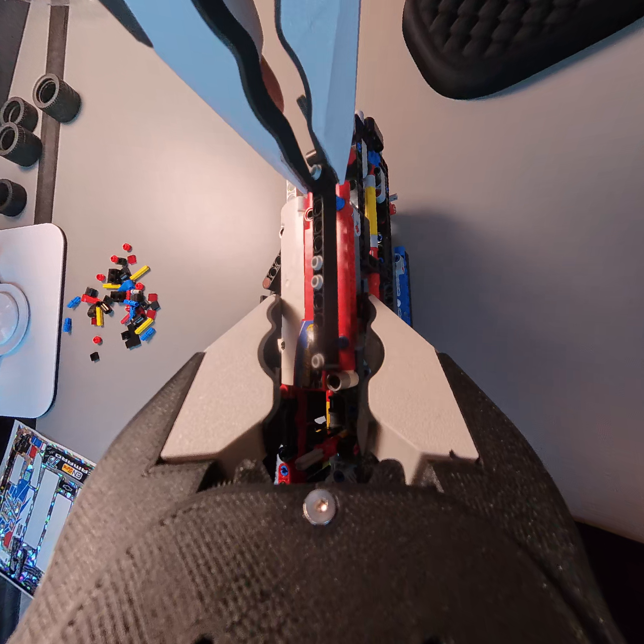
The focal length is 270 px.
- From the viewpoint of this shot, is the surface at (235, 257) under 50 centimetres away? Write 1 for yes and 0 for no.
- 1
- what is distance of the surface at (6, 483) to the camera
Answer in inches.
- About 12 inches.
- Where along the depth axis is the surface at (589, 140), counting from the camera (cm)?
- About 20 centimetres.
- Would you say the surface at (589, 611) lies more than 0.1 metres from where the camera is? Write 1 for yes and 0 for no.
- 0
